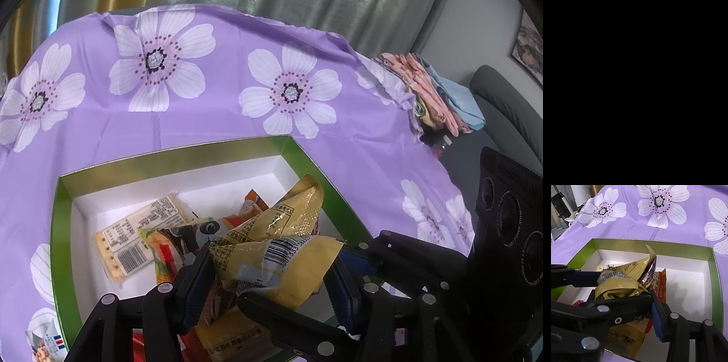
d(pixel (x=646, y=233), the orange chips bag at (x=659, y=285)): 28.0 centimeters
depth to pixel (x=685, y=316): 19.0 centimeters
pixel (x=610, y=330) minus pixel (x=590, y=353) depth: 12.1 centimeters
